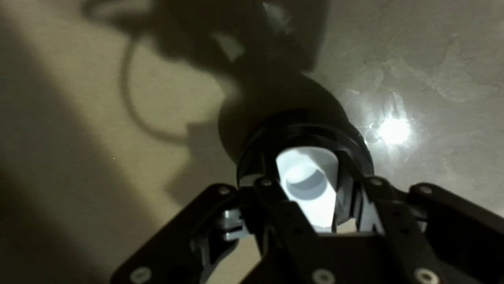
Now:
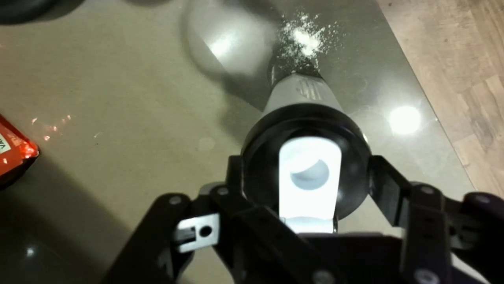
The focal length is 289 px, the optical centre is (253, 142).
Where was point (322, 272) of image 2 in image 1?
on the gripper
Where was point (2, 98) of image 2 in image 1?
out of view
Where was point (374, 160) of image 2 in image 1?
on the gripper
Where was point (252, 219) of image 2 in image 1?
on the gripper
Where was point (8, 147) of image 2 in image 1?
out of view
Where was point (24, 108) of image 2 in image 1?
out of view
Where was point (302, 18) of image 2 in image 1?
out of view
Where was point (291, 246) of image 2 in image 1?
on the gripper
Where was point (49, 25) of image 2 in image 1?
out of view
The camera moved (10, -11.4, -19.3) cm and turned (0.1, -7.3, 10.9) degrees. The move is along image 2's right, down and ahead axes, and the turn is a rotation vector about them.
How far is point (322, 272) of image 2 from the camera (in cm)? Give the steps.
Same point in image 1: it moves with the camera, so can't triangulate
Estimated depth ≈ 7.1 cm
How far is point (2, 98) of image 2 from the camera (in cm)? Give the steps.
Same point in image 1: out of view, so can't triangulate
Estimated depth ≈ 36.9 cm
